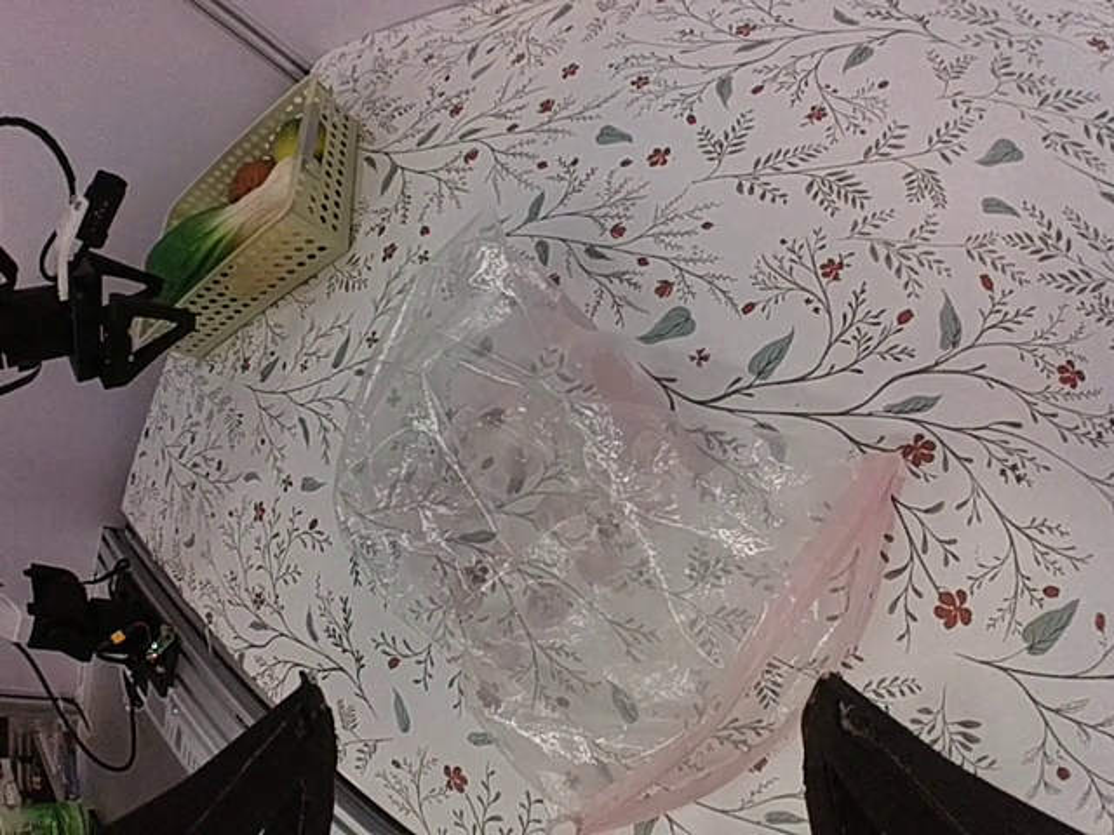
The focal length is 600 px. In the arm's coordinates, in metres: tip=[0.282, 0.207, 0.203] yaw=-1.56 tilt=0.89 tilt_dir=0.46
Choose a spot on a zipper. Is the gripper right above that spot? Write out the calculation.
Zipper: pixel (791, 618)
Spot straight below the gripper: (764, 640)
Gap right in the picture ≈ 0.013 m
Gap up in the picture ≈ 0.010 m
Picture right, in the arm's axes = (cos(yaw), sin(yaw)) = (cos(-1.56), sin(-1.56)) = (0.011, -1.000)
Picture up, in the arm's axes = (-sin(yaw), cos(yaw)) = (1.000, 0.011)
Move = gap right × picture right + gap up × picture up = 0.013 × (0.011, -1.000) + 0.010 × (1.000, 0.011) = (0.010, -0.013) m
Goal = tip + move = (0.282, 0.207) + (0.010, -0.013) = (0.292, 0.194) m
Length of the move = √(0.010² + (-0.013)²) = 0.016 m
Lined up (within 0.02 m)? 0.016 < 0.02, so yes
